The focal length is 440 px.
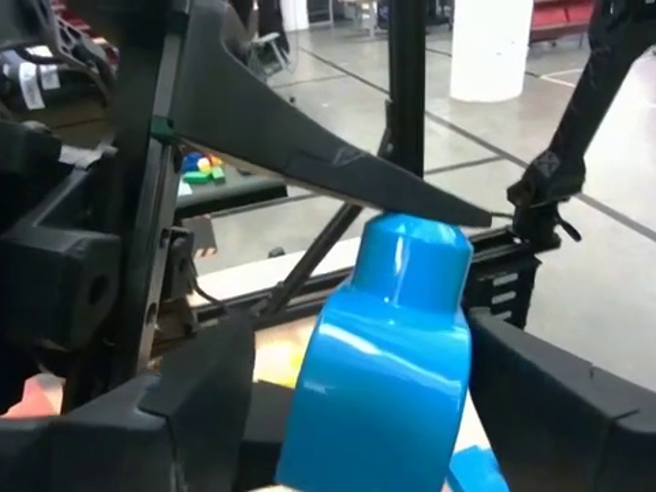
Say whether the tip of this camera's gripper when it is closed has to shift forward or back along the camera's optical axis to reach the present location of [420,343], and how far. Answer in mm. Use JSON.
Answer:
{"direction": "back", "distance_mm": 25}

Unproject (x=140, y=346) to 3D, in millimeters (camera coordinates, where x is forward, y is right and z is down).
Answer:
(102, -44, 23)

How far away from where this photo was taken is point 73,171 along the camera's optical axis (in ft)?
0.306

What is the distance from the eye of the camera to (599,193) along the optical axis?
2766 millimetres

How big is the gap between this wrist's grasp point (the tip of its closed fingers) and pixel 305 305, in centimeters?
56.5

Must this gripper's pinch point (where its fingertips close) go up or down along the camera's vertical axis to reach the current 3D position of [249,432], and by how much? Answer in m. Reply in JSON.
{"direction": "down", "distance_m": 0.026}

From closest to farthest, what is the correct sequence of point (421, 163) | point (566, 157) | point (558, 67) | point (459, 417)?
point (459, 417) → point (421, 163) → point (566, 157) → point (558, 67)

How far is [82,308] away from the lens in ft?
0.272

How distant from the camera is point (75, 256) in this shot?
8.0 cm

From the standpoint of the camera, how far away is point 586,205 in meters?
2.647

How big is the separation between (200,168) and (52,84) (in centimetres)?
64.9

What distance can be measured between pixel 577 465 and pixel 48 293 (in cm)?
9.2

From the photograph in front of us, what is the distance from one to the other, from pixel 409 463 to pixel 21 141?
0.092m

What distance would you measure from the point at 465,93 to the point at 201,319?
443.1 centimetres

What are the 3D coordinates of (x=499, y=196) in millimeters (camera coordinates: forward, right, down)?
(2826, 1085, -315)

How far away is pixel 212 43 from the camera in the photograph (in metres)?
0.087

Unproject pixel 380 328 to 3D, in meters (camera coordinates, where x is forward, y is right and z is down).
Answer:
(0.087, 0.010, 0.016)

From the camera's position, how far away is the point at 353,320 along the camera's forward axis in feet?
0.292

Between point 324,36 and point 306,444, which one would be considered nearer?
point 306,444

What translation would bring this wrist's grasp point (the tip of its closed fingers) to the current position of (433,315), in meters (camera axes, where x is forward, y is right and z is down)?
(-0.018, 0.014, -0.006)

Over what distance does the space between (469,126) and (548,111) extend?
0.827 m

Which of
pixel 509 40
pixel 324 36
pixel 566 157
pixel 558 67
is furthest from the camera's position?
pixel 324 36

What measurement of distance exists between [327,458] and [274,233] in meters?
2.415

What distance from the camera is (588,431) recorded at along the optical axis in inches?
2.45

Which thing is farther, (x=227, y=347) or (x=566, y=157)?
(x=566, y=157)

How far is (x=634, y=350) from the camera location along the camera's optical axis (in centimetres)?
168.3

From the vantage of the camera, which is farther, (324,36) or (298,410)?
(324,36)
